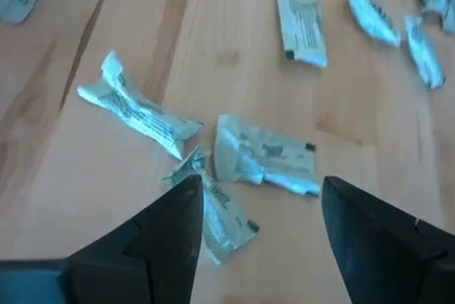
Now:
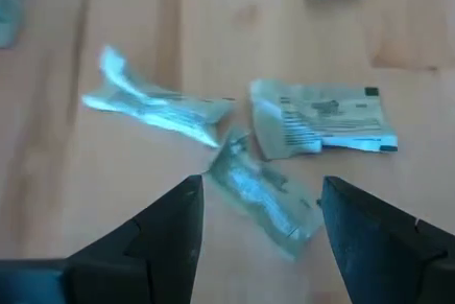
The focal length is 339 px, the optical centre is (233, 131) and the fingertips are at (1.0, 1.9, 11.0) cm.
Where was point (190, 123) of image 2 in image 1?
[165, 135]
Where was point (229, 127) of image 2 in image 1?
[194, 146]
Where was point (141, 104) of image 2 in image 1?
[128, 108]
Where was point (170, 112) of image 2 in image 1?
[151, 121]
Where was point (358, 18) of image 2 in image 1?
[315, 87]
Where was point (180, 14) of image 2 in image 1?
[176, 42]
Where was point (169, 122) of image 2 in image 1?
[148, 129]
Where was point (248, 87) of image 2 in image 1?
[217, 117]
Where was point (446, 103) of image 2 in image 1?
[361, 171]
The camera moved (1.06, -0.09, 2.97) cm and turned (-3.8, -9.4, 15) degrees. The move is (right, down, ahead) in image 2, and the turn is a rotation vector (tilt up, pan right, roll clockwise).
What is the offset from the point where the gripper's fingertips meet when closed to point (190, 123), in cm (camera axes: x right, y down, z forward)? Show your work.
Same point in image 1: (165, 135)
Lens distortion: small
With the camera's turn undone = (165, 135) rotated by (3.8, 9.4, -15) degrees = (221, 123)
Disparity in x = 221 - 190 = 31 px
Pixels from centre = 221 - 233 = -12 px
Depth = (focal length * move right - pixels from centre * move ahead) / disparity = (339 * 1.06 - (-12) * 2.97) / 31 = (359.34 - (-35.64)) / 31 = 394.98 / 31 = 12.7 cm
Right of the camera = (x - centre x) * depth / focal length = (190 - 233) * 12.7 / 339 = -1.6 cm
Down from the camera = (y - centre y) * depth / focal length = (123 - 131) * 12.7 / 339 = -0.3 cm
Offset = (right, down, depth) - fingertips = (-1.6, -0.3, 12.7) - (1.0, 1.9, 11.0) = (-2.6, -2.2, 1.7) cm
Between the fingers? no
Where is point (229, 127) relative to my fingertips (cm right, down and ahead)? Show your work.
Same point in image 1: (194, 146)
Lens distortion: small
With the camera's turn undone = (194, 146) rotated by (3.8, 9.4, -15) degrees = (251, 126)
Disparity in x = 251 - 229 = 22 px
Pixels from centre = 251 - 233 = 18 px
Depth = (focal length * move right - pixels from centre * move ahead) / disparity = (339 * 1.06 - 18 * 2.97) / 22 = (359.34 - 53.46) / 22 = 305.88 / 22 = 13.9 cm
Right of the camera = (x - centre x) * depth / focal length = (229 - 233) * 13.9 / 339 = -0.2 cm
Down from the camera = (y - centre y) * depth / focal length = (127 - 131) * 13.9 / 339 = -0.2 cm
Offset = (right, down, depth) - fingertips = (-0.2, -0.2, 13.9) - (1.0, 1.9, 11.0) = (-1.2, -2.1, 2.9) cm
Between the fingers? no
